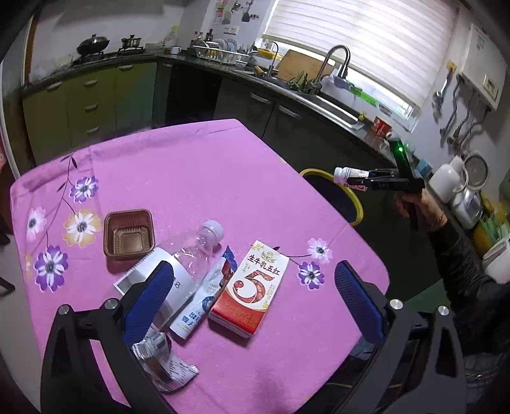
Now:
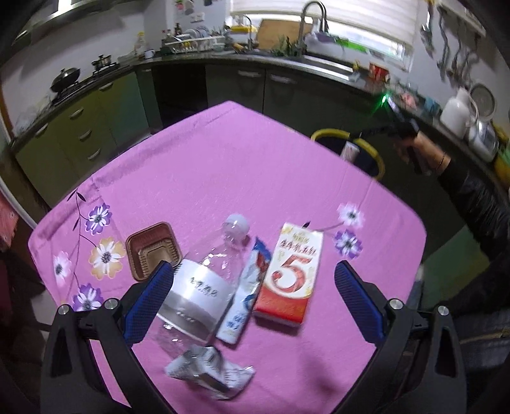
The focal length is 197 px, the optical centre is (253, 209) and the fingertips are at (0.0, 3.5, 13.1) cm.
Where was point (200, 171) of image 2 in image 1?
[190, 174]
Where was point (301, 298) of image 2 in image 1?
[257, 310]
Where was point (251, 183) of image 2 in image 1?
[234, 198]
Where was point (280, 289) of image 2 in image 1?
[239, 297]
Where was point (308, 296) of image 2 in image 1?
[264, 310]
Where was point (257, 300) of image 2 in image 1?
[215, 303]
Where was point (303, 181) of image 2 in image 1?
[282, 209]
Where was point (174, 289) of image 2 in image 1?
[140, 270]
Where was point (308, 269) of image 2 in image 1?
[269, 286]
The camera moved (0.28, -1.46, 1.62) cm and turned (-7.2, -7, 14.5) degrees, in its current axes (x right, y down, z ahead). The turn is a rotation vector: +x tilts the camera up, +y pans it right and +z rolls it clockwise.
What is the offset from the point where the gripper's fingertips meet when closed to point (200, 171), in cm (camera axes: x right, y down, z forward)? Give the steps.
Match in image 1: (190, 174)
Lens distortion: small
Without the rotation = (190, 174) rotated by (7.2, 7, -14.5) degrees = (205, 164)
Parallax in y = 164 - 171 = -7 px, too small to triangulate
Depth by eye ≈ 33.9 cm
Right of the camera ≈ -9.5 cm
Down from the camera ≈ -6.7 cm
Offset = (right, down, depth) - fingertips = (-9.5, -6.7, 33.9) - (0.0, 3.5, 13.1) = (-9.5, -10.2, 20.8) cm
If I closed now, would that point be between the fingertips? no
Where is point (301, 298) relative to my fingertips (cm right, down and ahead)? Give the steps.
Match in image 1: (257, 310)
Lens distortion: small
Without the rotation = (257, 310) rotated by (7.2, 7, -14.5) degrees = (302, 275)
Parallax in y = 275 - 298 = -23 px
Pixels from centre = 275 - 209 = 66 px
Depth = (focal length × move down - pixels from centre × move ahead) / parallax = (197 × (-1.46) - 66 × 1.62) / (-23) = (-287.62 - 106.92) / (-23) = -394.54 / (-23) = 17.2 cm
Right of the camera ≈ 4.6 cm
Down from the camera ≈ 8.7 cm
Offset = (right, down, depth) - fingertips = (4.6, 8.7, 17.2) - (0.0, 3.5, 13.1) = (4.6, 5.2, 4.1) cm
If I closed now, would that point be between the fingertips? no
